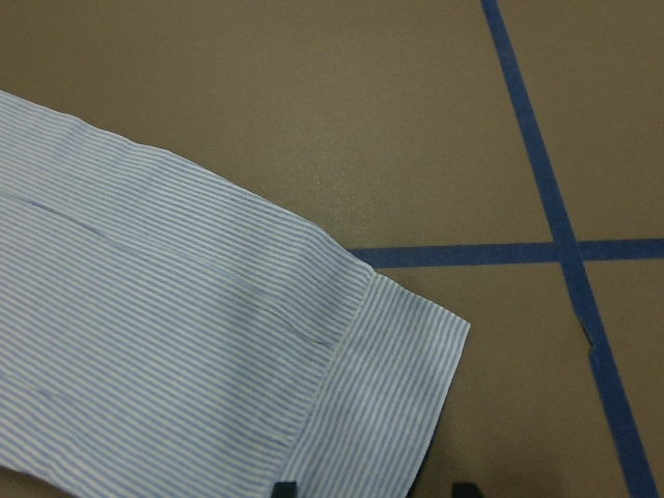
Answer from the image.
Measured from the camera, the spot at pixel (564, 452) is one hundred seventy millimetres away.
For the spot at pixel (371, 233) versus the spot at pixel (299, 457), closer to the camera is the spot at pixel (299, 457).
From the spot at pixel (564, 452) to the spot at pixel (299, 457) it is ninety-four millimetres.
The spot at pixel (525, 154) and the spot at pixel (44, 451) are two hundred forty millimetres apart.
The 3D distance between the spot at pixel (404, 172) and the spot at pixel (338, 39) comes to one hundred four millimetres.
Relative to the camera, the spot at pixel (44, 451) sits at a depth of one hundred sixty-seven millimetres.
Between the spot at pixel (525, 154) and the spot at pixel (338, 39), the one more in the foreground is the spot at pixel (525, 154).
